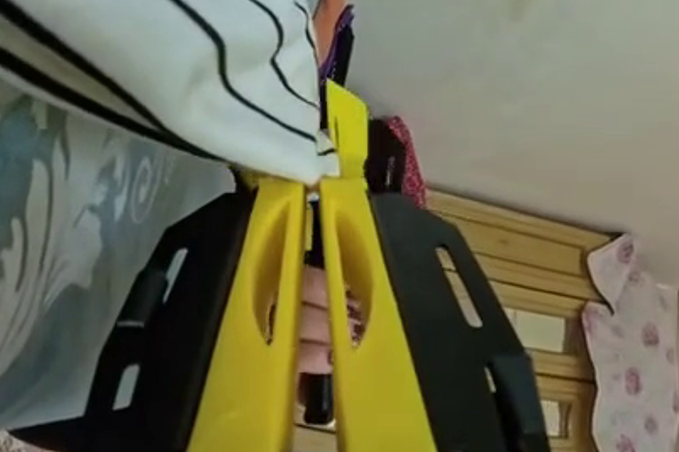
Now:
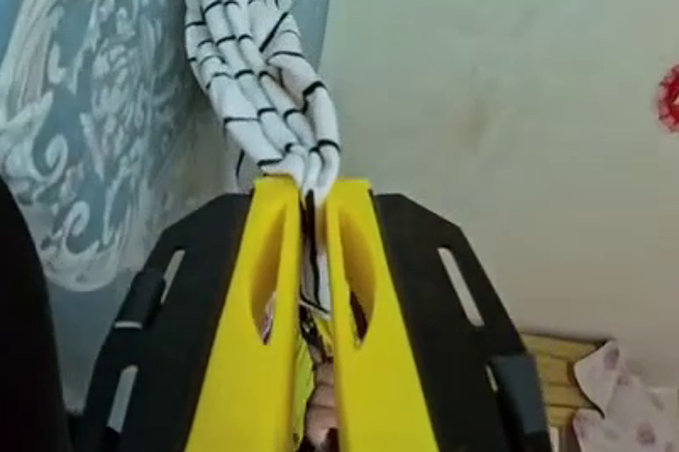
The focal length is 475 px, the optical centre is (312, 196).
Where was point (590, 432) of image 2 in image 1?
[597, 327]
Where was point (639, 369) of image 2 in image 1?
[649, 265]
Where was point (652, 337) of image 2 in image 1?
[668, 236]
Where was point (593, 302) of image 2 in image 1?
[617, 193]
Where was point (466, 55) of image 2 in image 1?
out of view
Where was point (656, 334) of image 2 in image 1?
[672, 233]
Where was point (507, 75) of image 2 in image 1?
out of view
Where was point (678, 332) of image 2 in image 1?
out of view
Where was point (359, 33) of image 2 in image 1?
out of view
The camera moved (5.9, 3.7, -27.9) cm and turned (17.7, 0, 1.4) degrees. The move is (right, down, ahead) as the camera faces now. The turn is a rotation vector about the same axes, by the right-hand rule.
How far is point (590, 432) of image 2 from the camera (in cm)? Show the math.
Same point in image 1: (597, 327)
Lens distortion: too large to triangulate
Estimated depth ≈ 270.8 cm
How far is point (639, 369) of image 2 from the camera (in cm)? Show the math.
Same point in image 1: (649, 265)
Lens distortion: too large to triangulate
Estimated depth ≈ 343.5 cm
